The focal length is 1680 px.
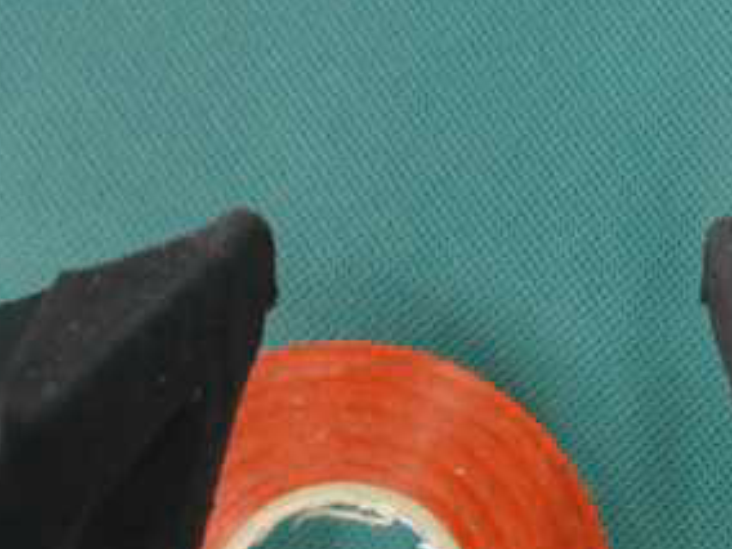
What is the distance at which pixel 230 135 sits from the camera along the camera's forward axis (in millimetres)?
254

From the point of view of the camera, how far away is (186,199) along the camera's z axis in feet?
0.826

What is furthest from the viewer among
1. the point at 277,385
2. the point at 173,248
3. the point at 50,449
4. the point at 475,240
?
the point at 475,240

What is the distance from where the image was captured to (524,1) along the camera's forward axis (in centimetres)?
25.9

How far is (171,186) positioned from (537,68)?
5.8cm

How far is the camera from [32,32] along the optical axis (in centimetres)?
25.5

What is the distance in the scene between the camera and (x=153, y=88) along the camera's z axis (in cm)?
25.4

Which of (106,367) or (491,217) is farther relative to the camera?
(491,217)

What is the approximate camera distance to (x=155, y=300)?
12.4 centimetres

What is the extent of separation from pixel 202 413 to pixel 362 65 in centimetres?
12.5

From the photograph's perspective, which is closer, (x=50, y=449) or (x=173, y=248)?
(x=50, y=449)

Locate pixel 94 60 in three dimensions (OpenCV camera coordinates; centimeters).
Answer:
(-4.1, -3.2, 25.5)

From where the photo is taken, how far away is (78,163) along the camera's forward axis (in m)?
0.252

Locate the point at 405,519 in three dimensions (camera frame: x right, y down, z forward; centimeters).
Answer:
(0.6, 3.4, 23.2)

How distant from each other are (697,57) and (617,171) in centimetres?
2.3

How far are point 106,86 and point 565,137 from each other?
2.74 inches

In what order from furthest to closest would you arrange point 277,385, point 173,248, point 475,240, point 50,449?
1. point 475,240
2. point 277,385
3. point 173,248
4. point 50,449

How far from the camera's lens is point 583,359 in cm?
25.0

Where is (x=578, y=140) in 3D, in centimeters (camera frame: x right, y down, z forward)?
(3.3, -2.1, 25.5)

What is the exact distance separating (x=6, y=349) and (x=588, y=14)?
0.541ft

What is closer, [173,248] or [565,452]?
[173,248]

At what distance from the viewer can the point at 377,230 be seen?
9.93 inches
